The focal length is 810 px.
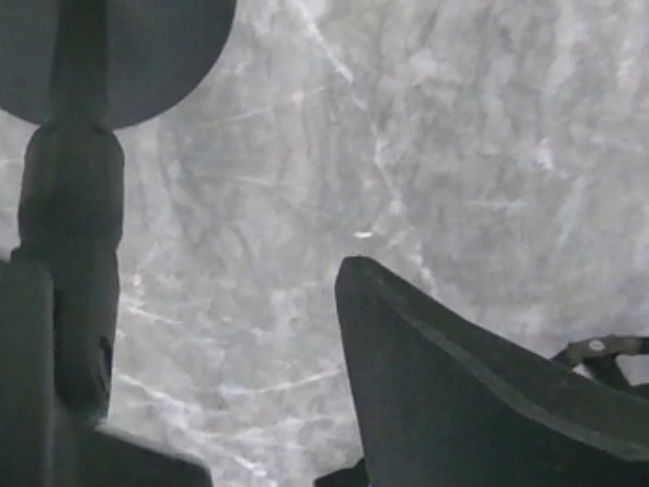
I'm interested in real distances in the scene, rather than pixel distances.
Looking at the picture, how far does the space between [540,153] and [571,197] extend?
33 millimetres

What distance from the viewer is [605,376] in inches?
16.90

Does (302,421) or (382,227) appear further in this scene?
(302,421)

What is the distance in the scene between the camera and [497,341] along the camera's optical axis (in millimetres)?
105

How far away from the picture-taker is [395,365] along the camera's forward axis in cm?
11.9

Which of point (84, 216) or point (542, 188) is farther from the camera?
point (542, 188)

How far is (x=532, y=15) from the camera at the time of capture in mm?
325

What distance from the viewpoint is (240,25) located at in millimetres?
299

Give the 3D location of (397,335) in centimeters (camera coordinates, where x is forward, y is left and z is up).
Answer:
(11.7, -0.9, -1.2)

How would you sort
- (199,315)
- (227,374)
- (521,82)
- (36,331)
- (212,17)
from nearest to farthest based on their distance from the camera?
1. (36,331)
2. (212,17)
3. (521,82)
4. (199,315)
5. (227,374)

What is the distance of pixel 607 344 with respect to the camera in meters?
0.437

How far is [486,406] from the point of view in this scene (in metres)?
0.088

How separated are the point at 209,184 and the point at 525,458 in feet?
0.916

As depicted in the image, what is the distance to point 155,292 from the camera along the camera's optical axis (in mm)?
382

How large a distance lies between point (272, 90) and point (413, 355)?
0.742 ft

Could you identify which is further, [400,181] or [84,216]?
[400,181]

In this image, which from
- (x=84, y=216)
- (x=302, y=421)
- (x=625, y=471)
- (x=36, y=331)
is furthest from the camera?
(x=302, y=421)

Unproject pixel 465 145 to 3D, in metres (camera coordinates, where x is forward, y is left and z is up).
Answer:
(0.361, -0.058, 0.042)

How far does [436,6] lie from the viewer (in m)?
0.313

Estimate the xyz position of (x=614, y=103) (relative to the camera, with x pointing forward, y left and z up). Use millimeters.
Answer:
(362, -118, 60)

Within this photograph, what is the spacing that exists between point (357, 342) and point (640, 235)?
312mm

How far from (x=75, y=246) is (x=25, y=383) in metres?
0.058

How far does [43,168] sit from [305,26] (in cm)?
15.1
